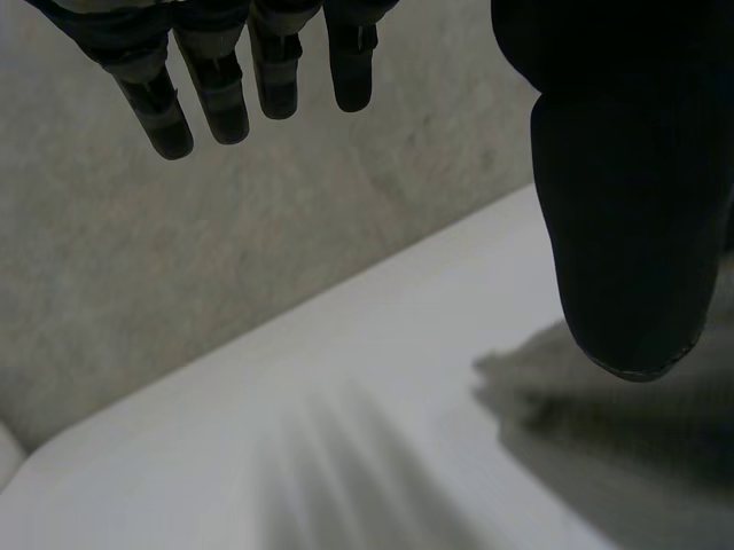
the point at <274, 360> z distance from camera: 531 millimetres
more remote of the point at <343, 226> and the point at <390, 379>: The point at <343, 226>
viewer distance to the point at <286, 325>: 616 millimetres
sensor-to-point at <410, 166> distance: 699 millimetres
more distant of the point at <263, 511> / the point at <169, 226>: The point at <169, 226>
